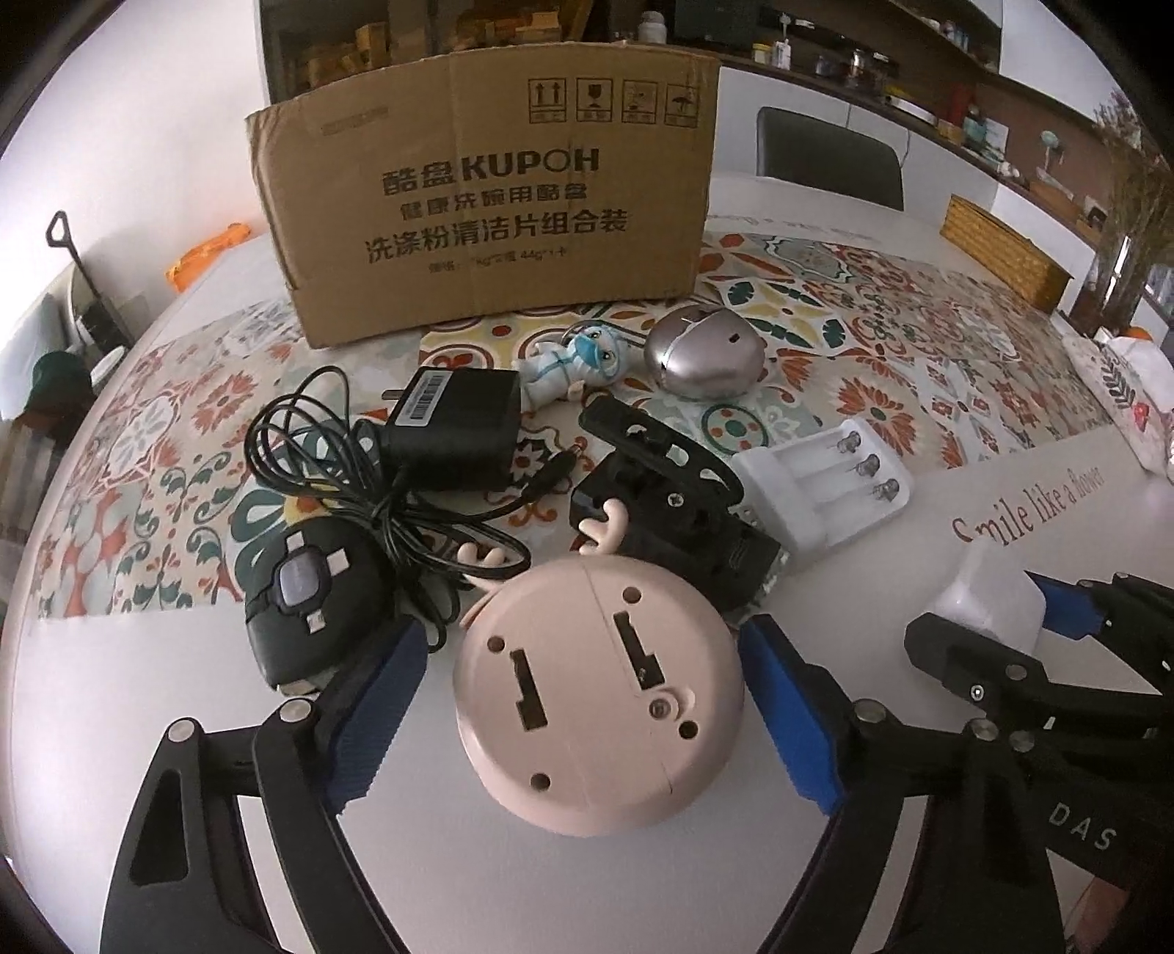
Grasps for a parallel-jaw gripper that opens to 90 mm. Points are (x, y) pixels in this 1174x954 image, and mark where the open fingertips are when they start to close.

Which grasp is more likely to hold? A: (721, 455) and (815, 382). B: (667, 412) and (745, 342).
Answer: B

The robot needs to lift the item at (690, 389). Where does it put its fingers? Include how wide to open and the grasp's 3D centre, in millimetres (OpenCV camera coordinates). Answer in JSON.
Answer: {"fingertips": [[641, 344], [771, 386]], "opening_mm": 67, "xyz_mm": [59, -64, 203]}

